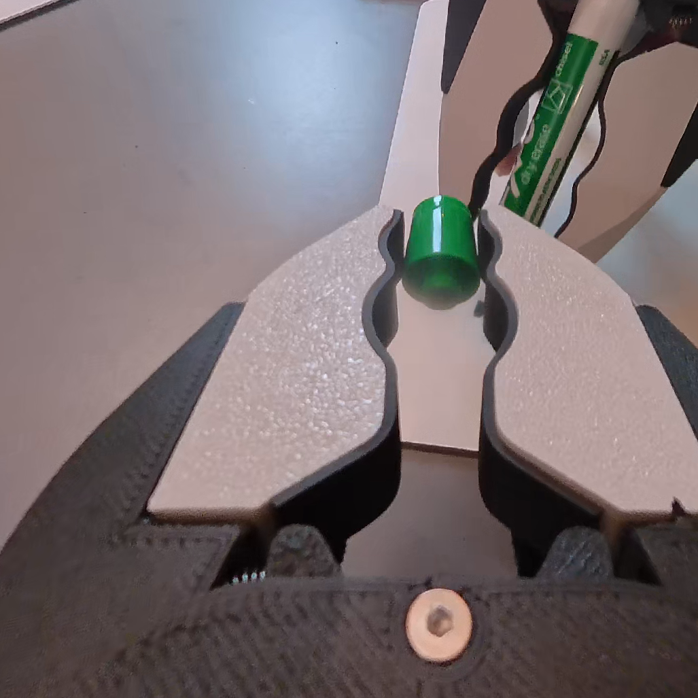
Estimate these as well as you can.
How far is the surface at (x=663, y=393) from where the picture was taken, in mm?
About 74 mm.
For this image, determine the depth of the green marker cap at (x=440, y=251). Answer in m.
About 0.118 m.
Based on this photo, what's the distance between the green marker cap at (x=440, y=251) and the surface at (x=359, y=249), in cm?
About 2.1 cm.
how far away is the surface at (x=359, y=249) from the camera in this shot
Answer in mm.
About 108 mm.
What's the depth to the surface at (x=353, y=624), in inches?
About 2.2 in.
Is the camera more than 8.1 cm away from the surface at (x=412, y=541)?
Yep.
